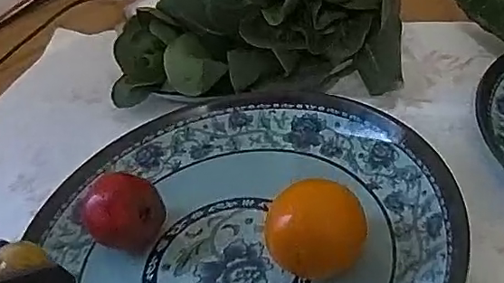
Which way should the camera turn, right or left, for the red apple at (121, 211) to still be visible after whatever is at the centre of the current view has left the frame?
left
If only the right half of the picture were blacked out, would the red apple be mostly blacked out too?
no
